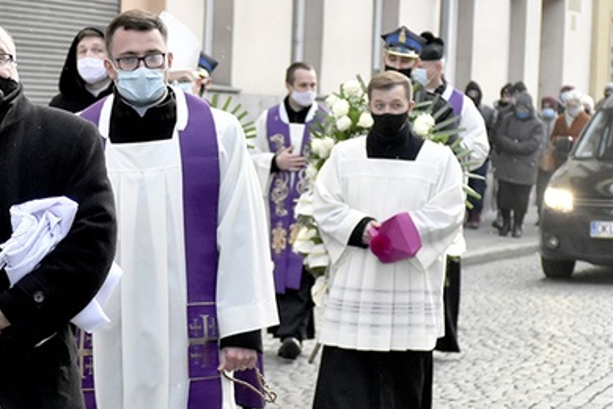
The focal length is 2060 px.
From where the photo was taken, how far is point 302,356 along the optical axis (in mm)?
13763

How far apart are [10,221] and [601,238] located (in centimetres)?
1422

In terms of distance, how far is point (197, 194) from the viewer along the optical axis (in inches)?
256

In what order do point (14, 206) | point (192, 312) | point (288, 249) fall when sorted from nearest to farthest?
point (14, 206) < point (192, 312) < point (288, 249)

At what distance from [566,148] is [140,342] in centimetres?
2116

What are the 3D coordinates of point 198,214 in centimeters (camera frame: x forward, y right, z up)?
(651, -34, -3)

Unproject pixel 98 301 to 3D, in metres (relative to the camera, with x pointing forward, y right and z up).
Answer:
(5.51, -0.56, -0.26)

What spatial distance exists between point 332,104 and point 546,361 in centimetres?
300

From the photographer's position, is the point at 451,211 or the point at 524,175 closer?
the point at 451,211

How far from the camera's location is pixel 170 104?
258 inches

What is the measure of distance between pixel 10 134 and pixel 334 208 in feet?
13.5

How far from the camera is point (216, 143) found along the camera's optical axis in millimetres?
6554

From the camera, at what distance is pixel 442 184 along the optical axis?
373 inches

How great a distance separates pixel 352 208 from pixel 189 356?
3.12 m

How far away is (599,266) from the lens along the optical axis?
21.3 meters

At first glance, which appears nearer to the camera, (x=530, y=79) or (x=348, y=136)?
(x=348, y=136)

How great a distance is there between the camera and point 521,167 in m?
25.2

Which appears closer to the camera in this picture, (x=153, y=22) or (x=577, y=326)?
(x=153, y=22)

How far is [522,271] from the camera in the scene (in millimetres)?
21171

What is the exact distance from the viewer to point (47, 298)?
17.2 ft

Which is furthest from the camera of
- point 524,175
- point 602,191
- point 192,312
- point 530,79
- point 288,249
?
point 530,79

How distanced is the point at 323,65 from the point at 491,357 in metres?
11.2

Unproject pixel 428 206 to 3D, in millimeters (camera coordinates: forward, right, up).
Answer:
(9392, 552, -11)
